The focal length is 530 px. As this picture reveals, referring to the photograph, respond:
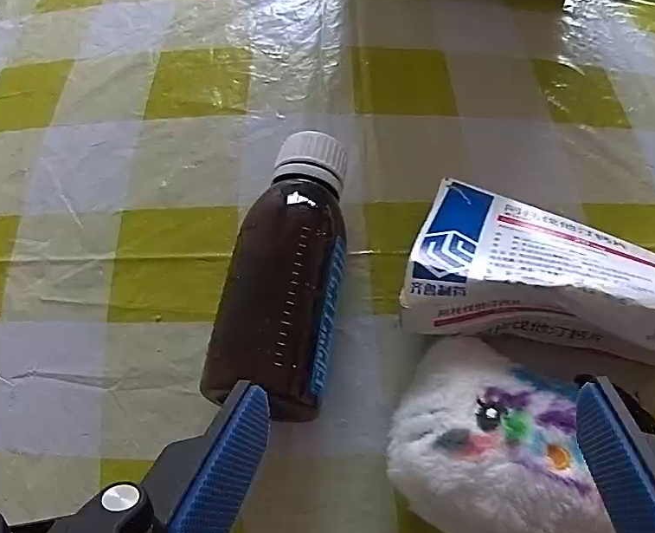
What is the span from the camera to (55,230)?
9.13 inches

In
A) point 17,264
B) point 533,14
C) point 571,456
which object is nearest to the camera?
point 571,456

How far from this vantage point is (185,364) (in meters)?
0.206

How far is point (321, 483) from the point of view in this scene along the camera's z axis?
18.8 centimetres

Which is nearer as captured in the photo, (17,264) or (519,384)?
(519,384)

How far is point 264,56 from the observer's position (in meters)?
0.288

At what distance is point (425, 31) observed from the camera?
1.005ft

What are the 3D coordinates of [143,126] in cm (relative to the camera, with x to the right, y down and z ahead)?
(-9.8, -7.1, 26.1)

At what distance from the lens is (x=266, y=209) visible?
0.645ft

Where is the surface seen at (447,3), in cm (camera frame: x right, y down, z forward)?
(7.6, -17.8, 32.3)

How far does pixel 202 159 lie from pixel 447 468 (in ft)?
0.591

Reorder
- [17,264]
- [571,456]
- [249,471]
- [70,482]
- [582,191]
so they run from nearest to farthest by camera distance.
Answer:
[249,471]
[571,456]
[70,482]
[17,264]
[582,191]

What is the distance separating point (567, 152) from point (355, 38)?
14.1cm

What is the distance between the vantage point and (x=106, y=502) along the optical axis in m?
0.079

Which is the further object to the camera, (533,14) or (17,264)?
(533,14)

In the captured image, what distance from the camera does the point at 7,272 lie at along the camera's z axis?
22.1 centimetres

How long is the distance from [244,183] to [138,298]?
7.3cm

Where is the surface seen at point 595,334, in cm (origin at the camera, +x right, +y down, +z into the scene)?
(10.3, 2.7, 18.7)

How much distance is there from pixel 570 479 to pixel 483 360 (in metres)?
0.052

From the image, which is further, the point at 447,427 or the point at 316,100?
the point at 316,100

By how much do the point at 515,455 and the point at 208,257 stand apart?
0.148 meters

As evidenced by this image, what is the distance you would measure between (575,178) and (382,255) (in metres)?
0.117

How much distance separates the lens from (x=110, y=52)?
0.288m
